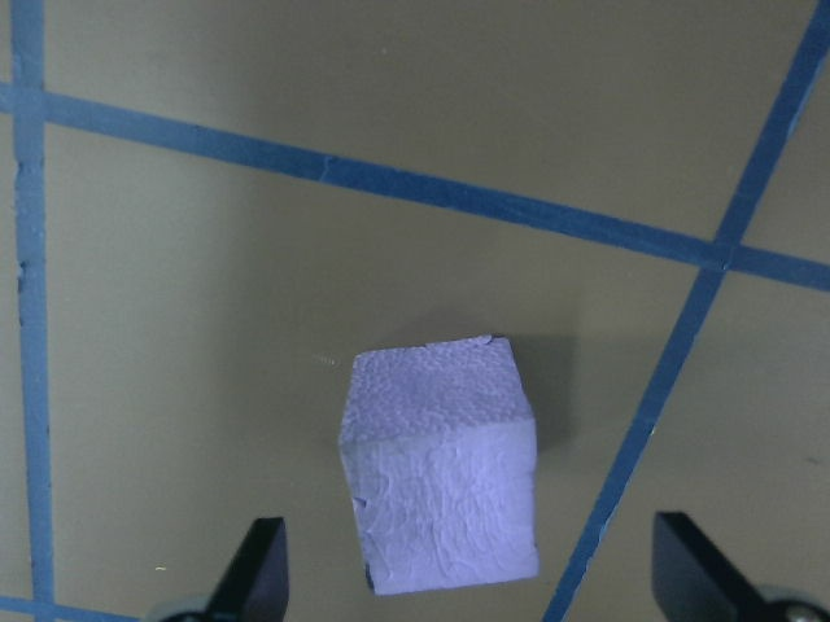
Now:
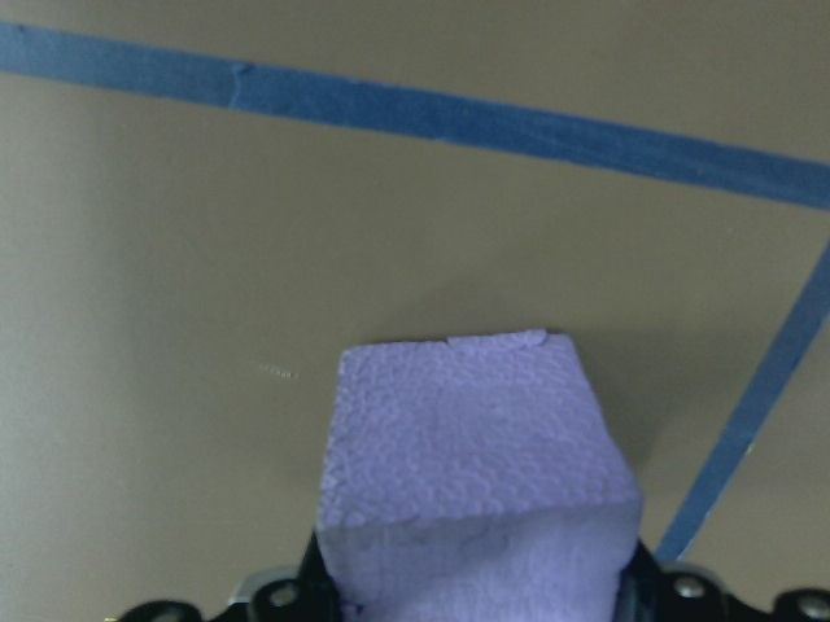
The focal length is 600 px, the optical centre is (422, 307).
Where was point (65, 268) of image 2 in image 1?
[192, 278]
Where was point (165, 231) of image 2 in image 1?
[265, 256]
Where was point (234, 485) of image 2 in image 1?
[282, 446]
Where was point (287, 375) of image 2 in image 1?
[332, 361]
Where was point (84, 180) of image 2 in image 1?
[217, 221]
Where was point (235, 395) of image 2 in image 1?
[294, 375]
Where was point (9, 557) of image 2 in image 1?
[96, 504]
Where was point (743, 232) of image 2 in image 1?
[639, 276]
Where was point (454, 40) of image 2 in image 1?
[461, 150]
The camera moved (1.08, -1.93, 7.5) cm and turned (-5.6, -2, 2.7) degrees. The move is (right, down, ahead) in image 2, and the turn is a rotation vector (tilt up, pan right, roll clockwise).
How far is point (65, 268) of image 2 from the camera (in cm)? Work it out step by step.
Same point in image 1: (192, 278)
Lens distortion: small
Corrected for the turn = (192, 278) rotated by (5.6, 2, -2.7) degrees = (211, 230)
Disparity in x = 211 - 65 = 146 px
Pixels from centre = 211 - 422 = -211 px
Depth = (focal length * move right - pixels from centre * move ahead) / disparity = (600 * 1.08 - (-211) * 7.5) / 146 = (648 - (-1582.5)) / 146 = 2230.5 / 146 = 15.3 cm
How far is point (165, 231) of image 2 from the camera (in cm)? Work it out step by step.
Same point in image 1: (265, 256)
Lens distortion: small
Corrected for the turn = (265, 256) rotated by (5.6, 2, -2.7) degrees = (282, 204)
Disparity in x = 282 - 165 = 117 px
Pixels from centre = 282 - 422 = -140 px
Depth = (focal length * move right - pixels from centre * move ahead) / disparity = (600 * 1.08 - (-140) * 7.5) / 117 = (648 - (-1050)) / 117 = 1698 / 117 = 14.5 cm
